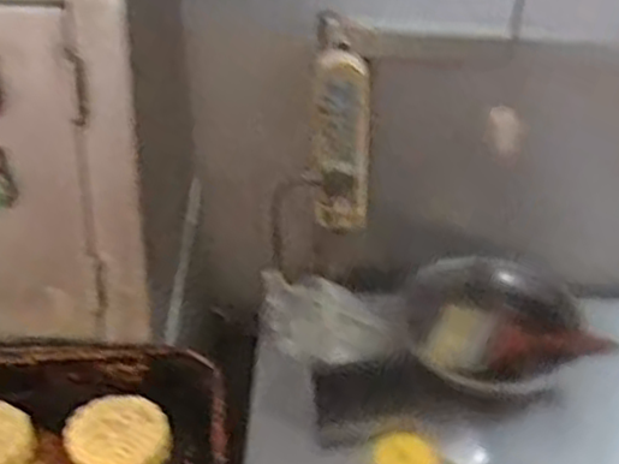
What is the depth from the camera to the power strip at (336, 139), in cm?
88.8
